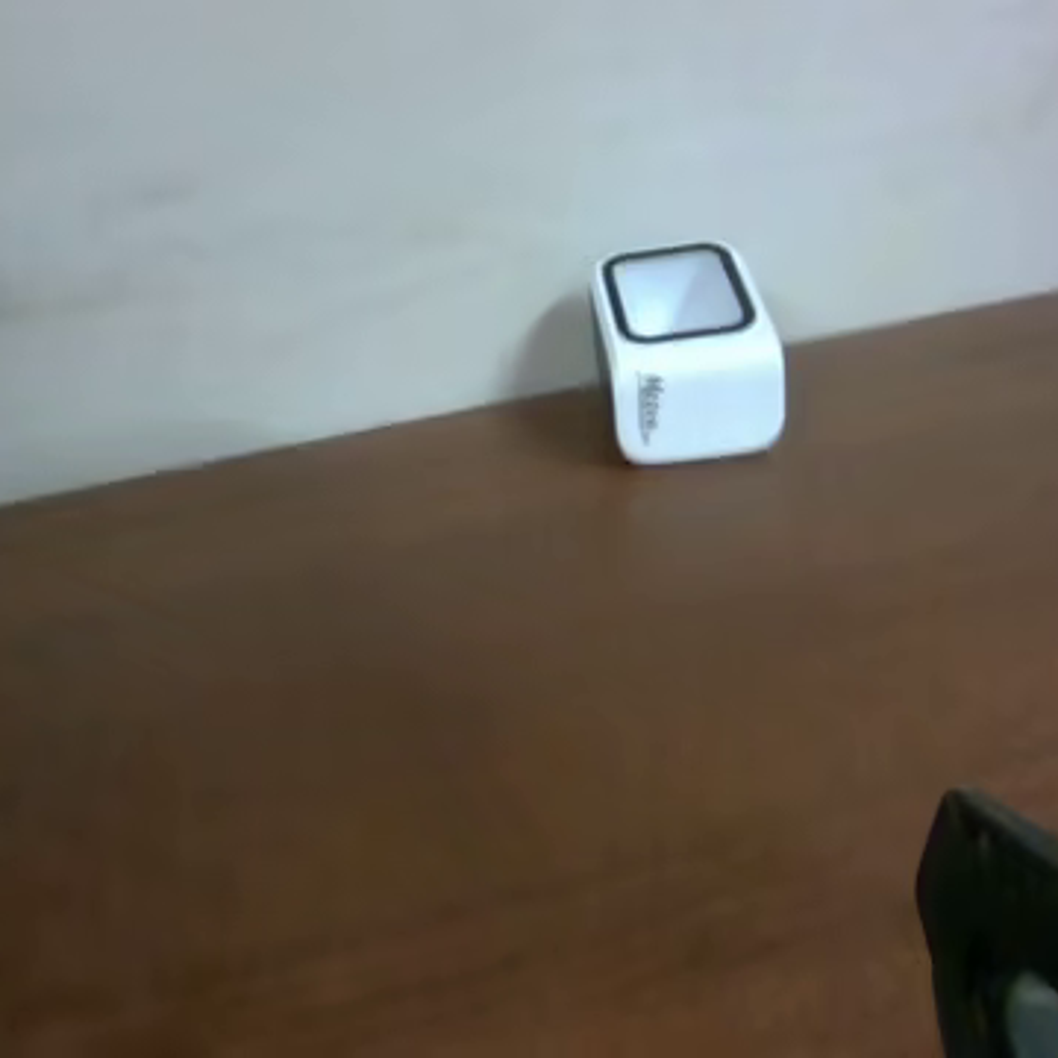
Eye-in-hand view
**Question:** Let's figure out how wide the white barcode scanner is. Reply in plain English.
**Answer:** For the white barcode scanner, the width is 8.8 cm.

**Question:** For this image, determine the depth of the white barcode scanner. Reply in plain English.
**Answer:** The distance between the lens and the white barcode scanner is 51.9 cm.

